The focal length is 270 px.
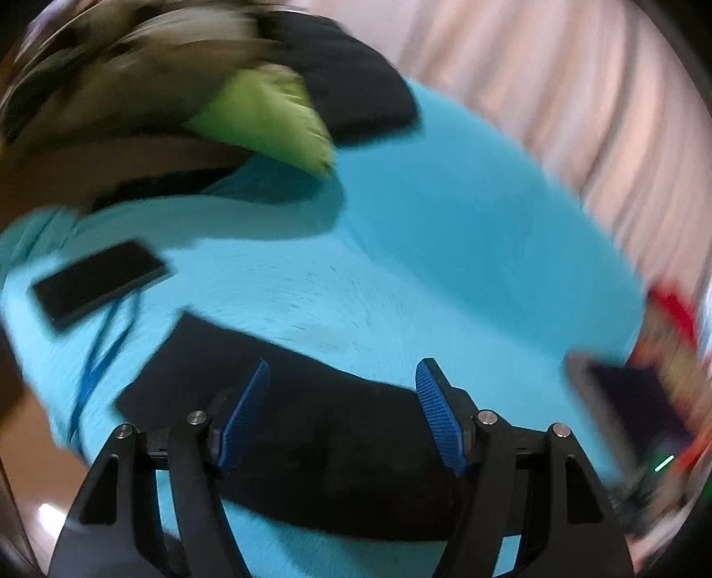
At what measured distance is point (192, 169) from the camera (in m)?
0.403

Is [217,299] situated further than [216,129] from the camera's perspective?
No

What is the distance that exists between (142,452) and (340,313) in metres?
0.305

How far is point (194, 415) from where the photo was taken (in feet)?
0.233

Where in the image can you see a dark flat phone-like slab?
[98,282]

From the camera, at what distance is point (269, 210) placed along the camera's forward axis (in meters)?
0.561

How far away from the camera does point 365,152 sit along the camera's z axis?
22.57 inches

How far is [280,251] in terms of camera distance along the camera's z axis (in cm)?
42.4

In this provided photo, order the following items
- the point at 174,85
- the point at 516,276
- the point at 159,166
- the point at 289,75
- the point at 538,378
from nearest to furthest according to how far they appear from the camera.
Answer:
the point at 174,85 < the point at 159,166 < the point at 289,75 < the point at 538,378 < the point at 516,276

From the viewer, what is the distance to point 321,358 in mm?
268

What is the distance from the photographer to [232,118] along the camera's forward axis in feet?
1.054

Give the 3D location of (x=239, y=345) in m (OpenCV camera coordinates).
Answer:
(-0.086, 0.045, 0.216)

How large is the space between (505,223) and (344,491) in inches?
26.05

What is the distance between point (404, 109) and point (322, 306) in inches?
18.76

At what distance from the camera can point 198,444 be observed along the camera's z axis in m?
0.060

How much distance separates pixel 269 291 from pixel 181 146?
0.288 metres

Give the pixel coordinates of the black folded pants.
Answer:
(312, 445)

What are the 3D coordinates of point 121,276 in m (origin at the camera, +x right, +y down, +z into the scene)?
(-0.206, -0.014, 0.198)

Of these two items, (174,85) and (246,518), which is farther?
(174,85)
